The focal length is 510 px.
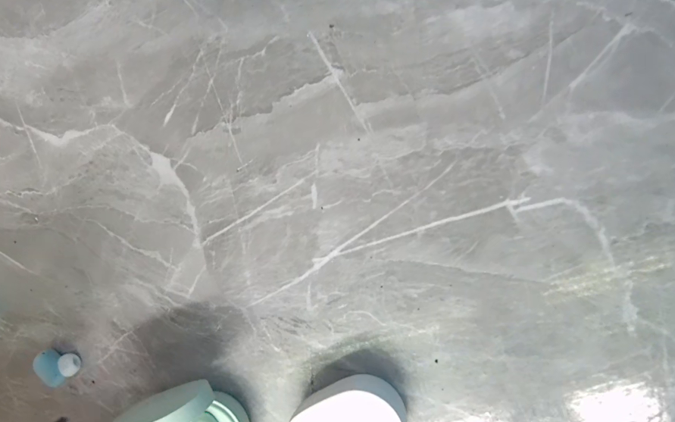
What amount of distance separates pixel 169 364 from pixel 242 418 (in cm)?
5.2

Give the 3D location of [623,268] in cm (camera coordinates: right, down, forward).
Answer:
(11.6, 2.2, 22.6)

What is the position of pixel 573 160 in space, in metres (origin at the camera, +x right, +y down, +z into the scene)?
(0.096, -0.019, 0.225)

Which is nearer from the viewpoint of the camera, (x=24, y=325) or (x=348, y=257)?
(x=348, y=257)

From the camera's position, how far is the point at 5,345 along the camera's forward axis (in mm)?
295

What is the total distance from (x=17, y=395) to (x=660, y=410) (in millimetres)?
344

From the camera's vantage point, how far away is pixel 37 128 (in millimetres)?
272

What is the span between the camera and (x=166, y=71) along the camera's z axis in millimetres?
254

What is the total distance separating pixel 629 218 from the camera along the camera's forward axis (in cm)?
22.4

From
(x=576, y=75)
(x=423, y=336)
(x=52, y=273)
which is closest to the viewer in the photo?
(x=576, y=75)

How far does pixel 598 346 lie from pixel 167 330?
208 millimetres

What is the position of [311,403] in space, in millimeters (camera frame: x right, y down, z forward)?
(-14, 85, 239)

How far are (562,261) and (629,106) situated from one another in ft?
0.209

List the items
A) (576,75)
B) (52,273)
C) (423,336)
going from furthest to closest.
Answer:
(52,273), (423,336), (576,75)

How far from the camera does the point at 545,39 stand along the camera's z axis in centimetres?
22.1

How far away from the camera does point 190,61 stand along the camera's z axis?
25.1 cm

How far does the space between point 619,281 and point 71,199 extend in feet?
0.896

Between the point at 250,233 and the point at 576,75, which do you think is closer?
the point at 576,75

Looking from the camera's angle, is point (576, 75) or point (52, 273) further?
point (52, 273)

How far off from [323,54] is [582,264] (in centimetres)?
14.1

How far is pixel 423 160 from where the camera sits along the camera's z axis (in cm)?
23.6

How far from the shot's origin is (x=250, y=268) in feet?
0.845

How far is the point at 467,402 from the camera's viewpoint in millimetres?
245
